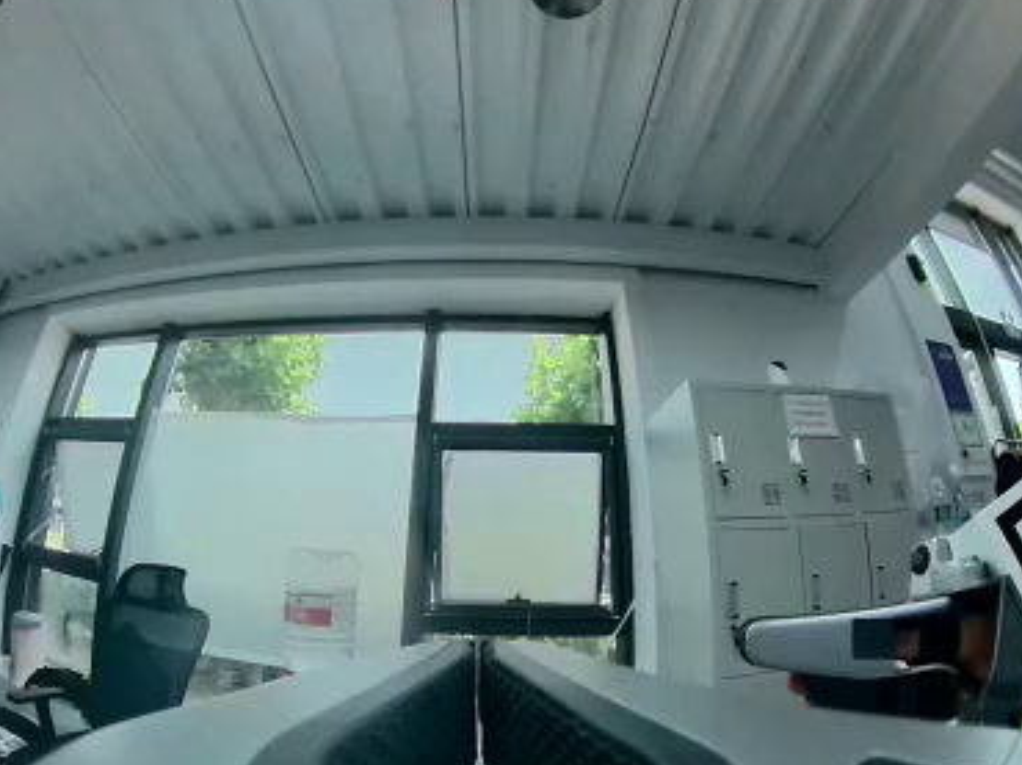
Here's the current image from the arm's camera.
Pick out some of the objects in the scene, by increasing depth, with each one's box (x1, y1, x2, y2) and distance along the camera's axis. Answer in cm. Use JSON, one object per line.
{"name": "grey metal locker", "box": [798, 519, 870, 613], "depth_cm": 114.7}
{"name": "grey metal locker", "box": [715, 527, 801, 674], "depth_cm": 116.8}
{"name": "white shelf cabinet", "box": [646, 384, 917, 685], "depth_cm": 123.3}
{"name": "grey metal locker", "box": [699, 389, 790, 519], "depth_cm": 131.2}
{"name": "clear plastic bottle", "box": [282, 547, 359, 674], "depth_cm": 131.5}
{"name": "black chair", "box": [8, 563, 210, 740], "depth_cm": 137.7}

